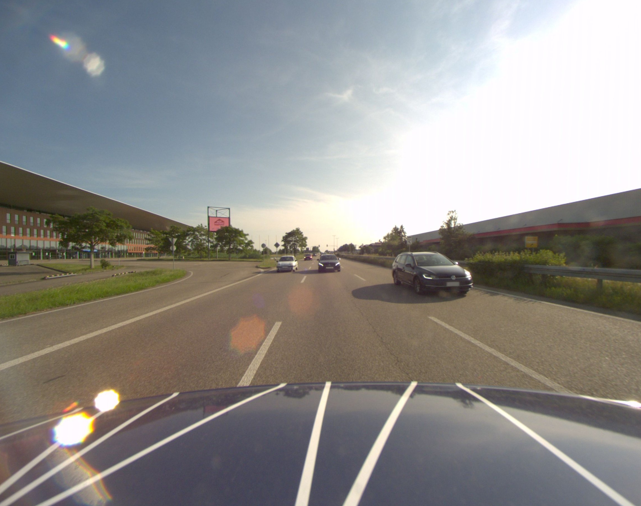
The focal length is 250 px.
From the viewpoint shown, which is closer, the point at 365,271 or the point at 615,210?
the point at 365,271

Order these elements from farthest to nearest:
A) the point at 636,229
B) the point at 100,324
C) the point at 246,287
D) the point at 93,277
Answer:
1. the point at 636,229
2. the point at 93,277
3. the point at 246,287
4. the point at 100,324

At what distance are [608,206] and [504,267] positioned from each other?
39.8 metres

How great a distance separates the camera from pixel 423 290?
34.3 ft

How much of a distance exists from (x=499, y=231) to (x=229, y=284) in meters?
53.0

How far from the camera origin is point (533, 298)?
7.70m

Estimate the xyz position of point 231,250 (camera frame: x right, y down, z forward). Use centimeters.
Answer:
(-2400, -71, 6939)

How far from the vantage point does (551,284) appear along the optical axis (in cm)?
811

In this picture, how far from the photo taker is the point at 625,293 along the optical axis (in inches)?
259

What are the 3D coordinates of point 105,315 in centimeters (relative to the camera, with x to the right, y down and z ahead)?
(-663, 193, 805)

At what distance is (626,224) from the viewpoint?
3128cm

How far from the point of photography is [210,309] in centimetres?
824

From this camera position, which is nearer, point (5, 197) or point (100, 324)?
point (100, 324)

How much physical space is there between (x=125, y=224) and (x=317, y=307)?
42731 mm

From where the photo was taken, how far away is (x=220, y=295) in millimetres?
11089

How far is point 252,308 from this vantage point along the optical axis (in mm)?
8053

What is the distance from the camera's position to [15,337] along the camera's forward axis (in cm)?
607

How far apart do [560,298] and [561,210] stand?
46.7 meters

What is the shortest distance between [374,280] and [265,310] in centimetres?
830

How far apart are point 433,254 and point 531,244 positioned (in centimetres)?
3661

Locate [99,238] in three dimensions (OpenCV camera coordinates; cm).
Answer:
(-3332, -215, 3948)

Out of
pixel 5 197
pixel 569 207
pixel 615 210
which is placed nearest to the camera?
pixel 615 210

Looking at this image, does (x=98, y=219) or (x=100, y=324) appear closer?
(x=100, y=324)
